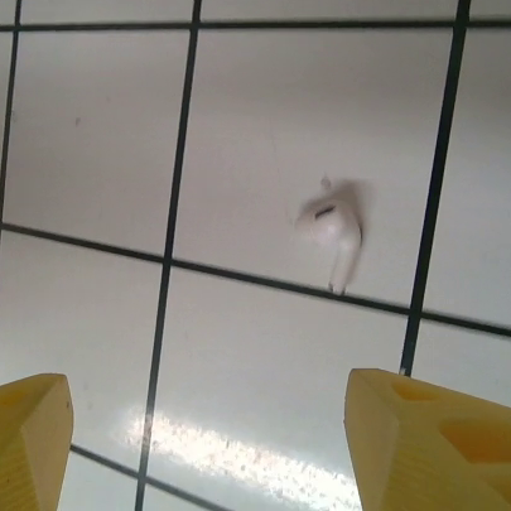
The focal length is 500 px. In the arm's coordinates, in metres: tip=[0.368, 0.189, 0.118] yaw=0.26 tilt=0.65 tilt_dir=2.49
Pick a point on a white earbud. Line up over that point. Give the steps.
White earbud: at (327, 221)
Going straight down, the gripper lands at: (322, 310)
Gap right in the image: about 0.004 m
Gap up in the image: about 0.034 m
Image right, in the arm's axes = (cos(yaw), sin(yaw)) = (cos(0.26), sin(0.26)) = (0.966, 0.257)
Image up, in the arm's axes = (-sin(yaw), cos(yaw)) = (-0.257, 0.966)
Move = gap right * image right + gap up * image up = 0.004 * (0.966, 0.257) + 0.034 * (-0.257, 0.966) = (-0.005, 0.034) m
Goal = tip + move = (0.368, 0.189) + (-0.005, 0.034) = (0.363, 0.223) m
Length of the move = sqrt((-0.005)^2 + 0.034^2) = 0.034 m
Lined up before moving (within 0.02 m)? 0.034 >= 0.02, so no
